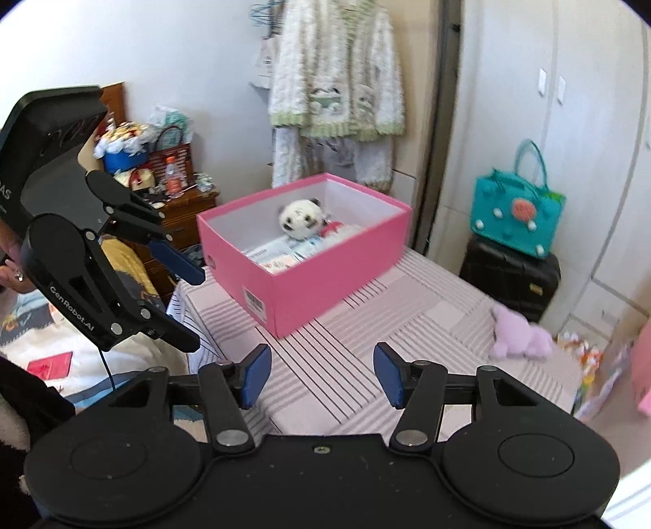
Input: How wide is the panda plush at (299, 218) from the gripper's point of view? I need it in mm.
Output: 78 millimeters
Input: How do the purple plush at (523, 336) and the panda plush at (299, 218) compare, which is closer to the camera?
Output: the purple plush
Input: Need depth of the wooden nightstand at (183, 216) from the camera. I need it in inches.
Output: 44.8 inches
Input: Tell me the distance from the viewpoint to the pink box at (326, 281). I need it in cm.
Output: 40.1 centimeters
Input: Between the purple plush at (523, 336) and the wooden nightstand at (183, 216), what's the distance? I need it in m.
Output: 1.206 meters
